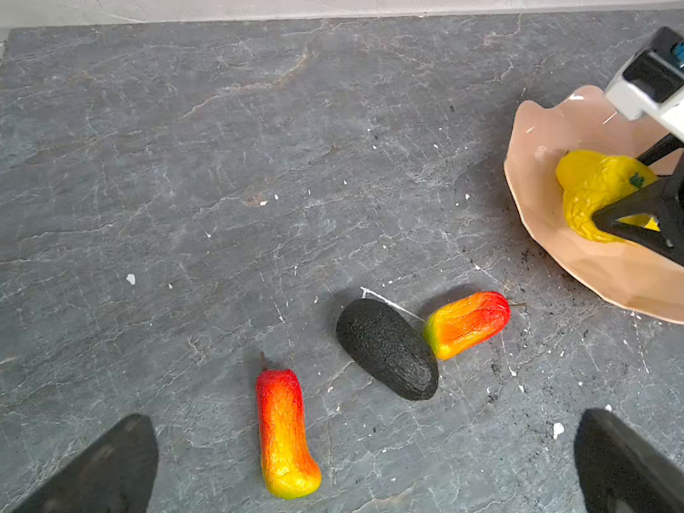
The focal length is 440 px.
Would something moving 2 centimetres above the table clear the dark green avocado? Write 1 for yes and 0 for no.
0
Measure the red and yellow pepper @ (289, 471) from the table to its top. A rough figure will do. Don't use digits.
four centimetres
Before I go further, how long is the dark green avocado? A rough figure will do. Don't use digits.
nine centimetres
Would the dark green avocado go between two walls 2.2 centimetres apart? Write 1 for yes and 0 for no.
0
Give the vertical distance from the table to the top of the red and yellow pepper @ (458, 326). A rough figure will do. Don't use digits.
three centimetres
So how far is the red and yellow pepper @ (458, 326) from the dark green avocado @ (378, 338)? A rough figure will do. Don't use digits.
seven centimetres
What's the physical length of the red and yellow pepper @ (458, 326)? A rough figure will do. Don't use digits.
eight centimetres
